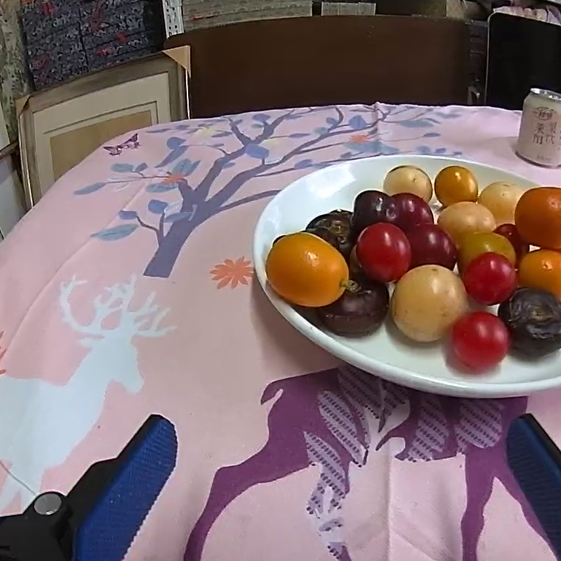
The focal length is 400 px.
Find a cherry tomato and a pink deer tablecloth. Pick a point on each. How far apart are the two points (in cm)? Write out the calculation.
Cherry tomato: at (479, 339), depth: about 18.4 cm
Pink deer tablecloth: at (19, 335), depth: about 21.8 cm
Gap in the image plane: about 29.3 cm
Depth gap = 21.8 - 18.4 = 3.4 cm
Total distance = sqrt(gap in the image plane^2 + depth gap^2) = sqrt(29.3^2 + 3.4^2) = 29.5 cm
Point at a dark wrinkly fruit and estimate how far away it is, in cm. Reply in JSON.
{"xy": [533, 322], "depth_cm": 19.7}
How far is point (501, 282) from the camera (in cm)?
20.2
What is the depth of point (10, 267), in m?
0.28
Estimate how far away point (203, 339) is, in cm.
22.9
